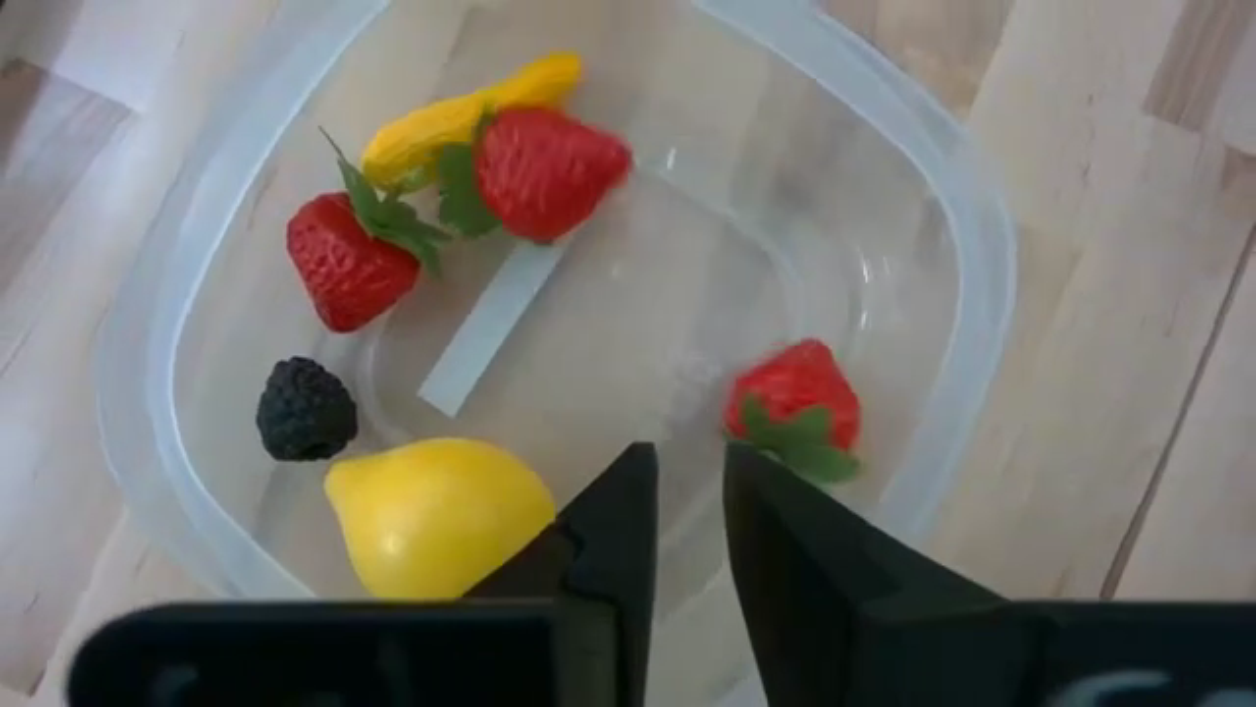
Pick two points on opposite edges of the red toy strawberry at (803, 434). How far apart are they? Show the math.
True size ≈ 3.6 cm
Edges: (761, 361), (830, 480)
Apparent size = √((830 − 761)² + (480 − 361)²) = 138 px
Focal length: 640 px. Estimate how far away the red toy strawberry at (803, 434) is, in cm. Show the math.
Depth = focal length × true size / apparent size = 640 × 3.6 / 138 = 16.7 cm
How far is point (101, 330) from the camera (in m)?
0.185
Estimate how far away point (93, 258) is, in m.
0.185
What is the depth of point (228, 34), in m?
0.184
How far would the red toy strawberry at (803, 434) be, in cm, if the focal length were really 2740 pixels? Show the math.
Depth = focal length × true size / apparent size = 2740 × 3.6 / 138 = 71.5 cm
